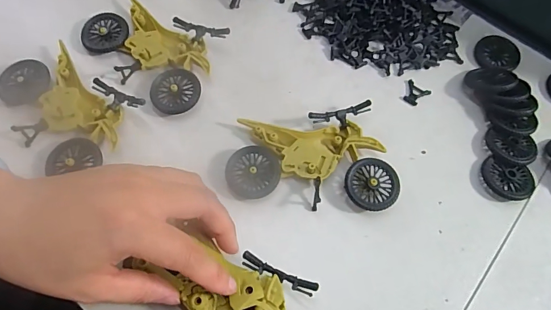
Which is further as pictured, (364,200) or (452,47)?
(452,47)

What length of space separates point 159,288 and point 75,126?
0.138 m

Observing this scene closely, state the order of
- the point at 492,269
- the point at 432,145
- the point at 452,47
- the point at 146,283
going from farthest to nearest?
the point at 452,47 → the point at 432,145 → the point at 492,269 → the point at 146,283

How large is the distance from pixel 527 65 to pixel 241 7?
0.834 ft

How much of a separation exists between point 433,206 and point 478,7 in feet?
0.686

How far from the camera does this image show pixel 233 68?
0.315 m

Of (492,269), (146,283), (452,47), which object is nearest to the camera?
(146,283)

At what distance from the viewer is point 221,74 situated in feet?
1.025

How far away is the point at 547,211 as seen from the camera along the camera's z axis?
0.280 metres

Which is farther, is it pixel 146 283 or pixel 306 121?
pixel 306 121

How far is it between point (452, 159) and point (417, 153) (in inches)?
1.06

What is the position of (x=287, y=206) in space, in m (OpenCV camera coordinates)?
(0.009, 0.036, 0.271)

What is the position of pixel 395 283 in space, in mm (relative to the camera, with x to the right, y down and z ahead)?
(79, 85, 254)

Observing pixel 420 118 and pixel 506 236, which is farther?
pixel 420 118

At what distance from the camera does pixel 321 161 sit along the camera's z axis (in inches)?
10.93

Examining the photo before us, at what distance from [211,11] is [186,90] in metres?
0.091

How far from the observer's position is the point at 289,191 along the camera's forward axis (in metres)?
0.275

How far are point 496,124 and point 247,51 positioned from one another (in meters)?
0.208

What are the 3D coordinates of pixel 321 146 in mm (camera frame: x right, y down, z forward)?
(34, -6, 282)

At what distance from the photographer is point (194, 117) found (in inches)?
11.66

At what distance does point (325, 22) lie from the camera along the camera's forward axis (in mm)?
335

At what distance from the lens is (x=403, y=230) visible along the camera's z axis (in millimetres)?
269

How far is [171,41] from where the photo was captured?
0.310 metres
